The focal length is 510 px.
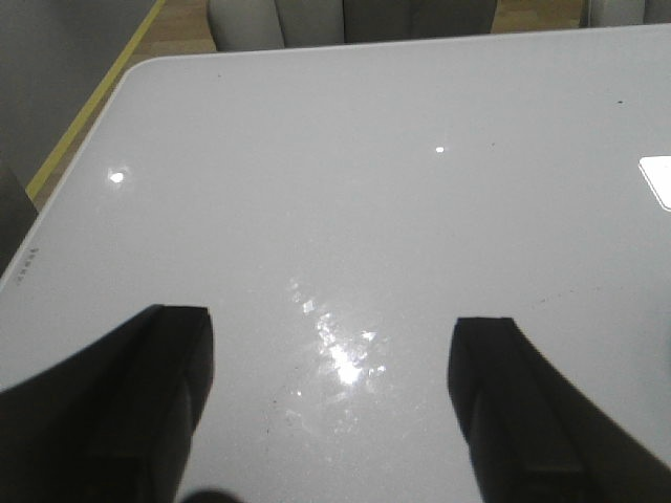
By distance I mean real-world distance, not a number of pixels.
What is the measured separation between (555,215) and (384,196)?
15.8cm

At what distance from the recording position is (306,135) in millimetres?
592

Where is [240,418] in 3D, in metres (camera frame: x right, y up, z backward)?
(-0.067, -0.133, -0.360)

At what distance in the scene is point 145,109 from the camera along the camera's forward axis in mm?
659

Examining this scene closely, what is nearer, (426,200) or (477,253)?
(477,253)

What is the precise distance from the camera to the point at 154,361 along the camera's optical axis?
92 millimetres

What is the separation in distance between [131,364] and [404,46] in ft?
2.30

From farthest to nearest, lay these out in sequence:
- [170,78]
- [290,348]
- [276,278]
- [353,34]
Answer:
[353,34], [170,78], [276,278], [290,348]

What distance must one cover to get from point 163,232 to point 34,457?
17.83 inches

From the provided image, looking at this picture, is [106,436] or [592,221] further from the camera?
[592,221]

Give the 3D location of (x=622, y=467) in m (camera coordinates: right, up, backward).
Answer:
(0.038, -0.032, -0.070)

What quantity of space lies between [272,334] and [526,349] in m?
0.33

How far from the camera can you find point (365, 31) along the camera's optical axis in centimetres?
98.8

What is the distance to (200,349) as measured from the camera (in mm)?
102

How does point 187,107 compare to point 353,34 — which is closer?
point 187,107

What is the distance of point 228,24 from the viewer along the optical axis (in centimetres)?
85.8

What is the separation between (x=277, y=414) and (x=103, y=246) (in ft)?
0.81

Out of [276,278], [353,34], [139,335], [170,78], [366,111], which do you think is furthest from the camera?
[353,34]

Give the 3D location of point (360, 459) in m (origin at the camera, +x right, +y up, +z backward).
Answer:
(0.015, -0.150, -0.335)

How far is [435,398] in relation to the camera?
1.178ft

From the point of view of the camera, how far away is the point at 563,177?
507mm

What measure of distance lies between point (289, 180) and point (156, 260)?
0.15 meters

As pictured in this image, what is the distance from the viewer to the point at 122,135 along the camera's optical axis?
0.62 metres
